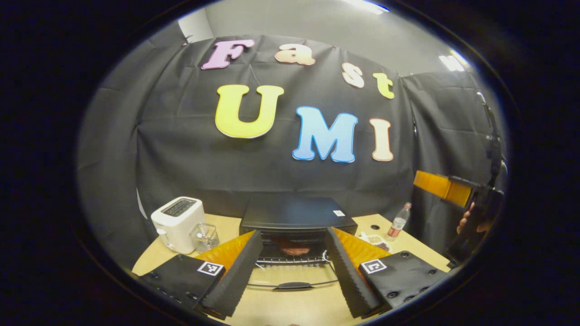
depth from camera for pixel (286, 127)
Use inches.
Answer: 27 inches
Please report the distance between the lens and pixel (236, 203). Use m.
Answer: 0.68 meters
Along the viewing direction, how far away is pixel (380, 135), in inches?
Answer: 31 inches
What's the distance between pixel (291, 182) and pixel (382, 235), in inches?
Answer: 22 inches
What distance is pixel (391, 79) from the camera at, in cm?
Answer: 76 centimeters
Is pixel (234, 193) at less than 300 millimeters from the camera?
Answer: no
